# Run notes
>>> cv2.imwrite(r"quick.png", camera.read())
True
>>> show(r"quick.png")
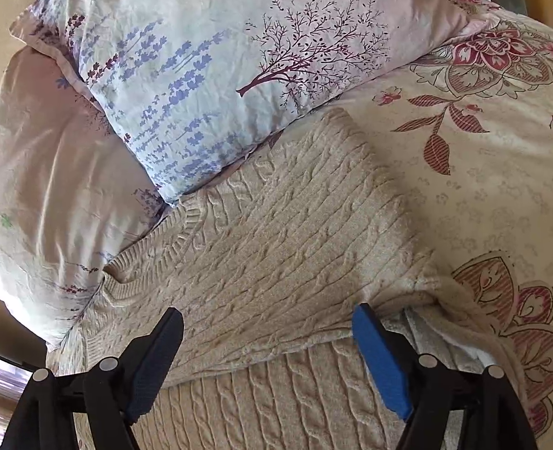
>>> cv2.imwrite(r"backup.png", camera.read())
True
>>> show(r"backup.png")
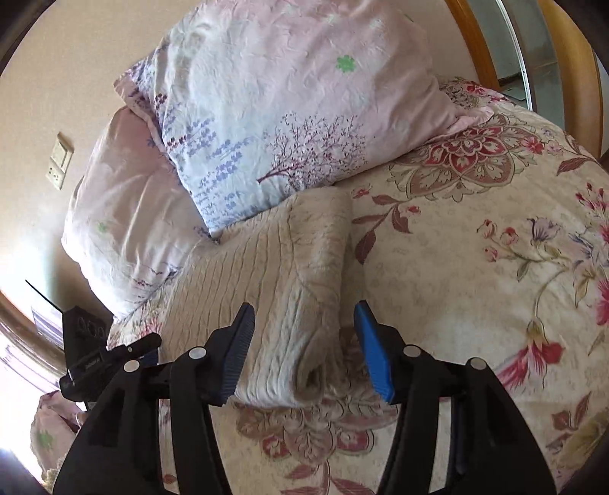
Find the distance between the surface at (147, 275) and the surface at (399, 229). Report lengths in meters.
They're about 0.47 m apart.

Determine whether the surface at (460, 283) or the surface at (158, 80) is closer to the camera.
The surface at (460, 283) is closer.

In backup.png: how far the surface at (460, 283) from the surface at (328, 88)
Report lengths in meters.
Approximately 0.22 m.

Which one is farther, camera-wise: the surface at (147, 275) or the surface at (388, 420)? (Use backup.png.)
Looks like the surface at (147, 275).

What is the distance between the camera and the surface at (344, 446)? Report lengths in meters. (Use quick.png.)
I'd say 0.09 m.

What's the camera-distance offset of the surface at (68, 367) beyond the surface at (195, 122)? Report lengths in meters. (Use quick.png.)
That's about 0.11 m.

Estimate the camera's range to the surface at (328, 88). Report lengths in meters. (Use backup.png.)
Roughly 0.21 m.

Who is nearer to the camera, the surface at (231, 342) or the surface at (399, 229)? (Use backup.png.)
Looks like the surface at (231, 342).

